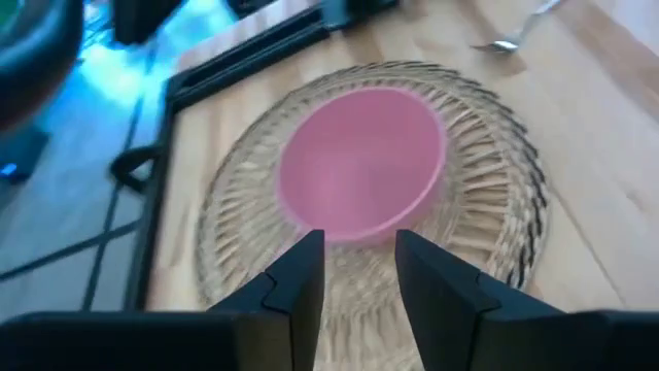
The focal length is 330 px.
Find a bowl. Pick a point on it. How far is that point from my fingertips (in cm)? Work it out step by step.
Where the fingertips would meet: at (362, 246), depth ≈ 11.0 cm
Bowl: at (359, 160), depth ≈ 35.1 cm
Forward = object depth − fingertip depth = 35.1 − 11.0 = 24.1 cm
Right of the fingertips ≈ 1.9 cm
Down from the fingertips ≈ -4.9 cm
Straight-line distance = √(forward² + right² + down²) = √(24.1² + 1.9² + (-4.9)²) = 24.7 cm
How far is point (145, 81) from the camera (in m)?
2.736
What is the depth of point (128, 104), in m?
2.673
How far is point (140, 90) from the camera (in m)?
2.708
